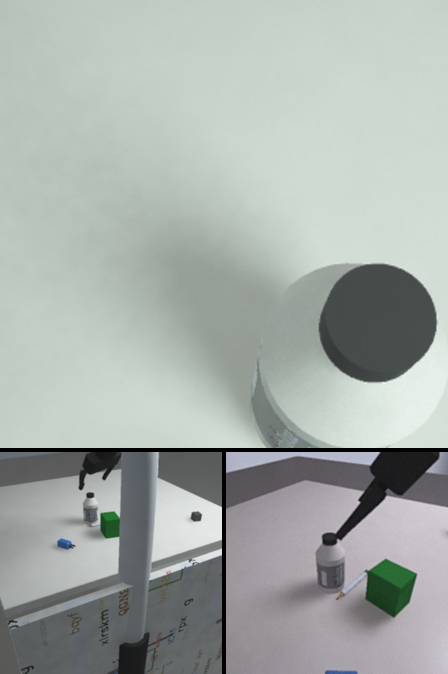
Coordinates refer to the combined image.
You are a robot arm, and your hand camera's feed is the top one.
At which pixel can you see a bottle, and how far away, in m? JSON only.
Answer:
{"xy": [346, 366], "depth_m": 0.185}

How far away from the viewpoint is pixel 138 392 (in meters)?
0.298

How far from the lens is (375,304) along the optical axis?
18.5cm

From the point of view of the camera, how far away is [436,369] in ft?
0.682

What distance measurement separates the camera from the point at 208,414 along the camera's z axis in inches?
11.59

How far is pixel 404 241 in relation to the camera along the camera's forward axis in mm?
327

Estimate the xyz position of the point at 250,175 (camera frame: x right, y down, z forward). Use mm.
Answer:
(13, -23, 340)

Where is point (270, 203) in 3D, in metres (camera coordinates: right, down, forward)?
(0.022, -0.010, 0.335)

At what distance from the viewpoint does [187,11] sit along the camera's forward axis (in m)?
0.380

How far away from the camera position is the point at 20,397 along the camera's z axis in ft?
0.977

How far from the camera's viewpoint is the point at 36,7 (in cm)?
37.8
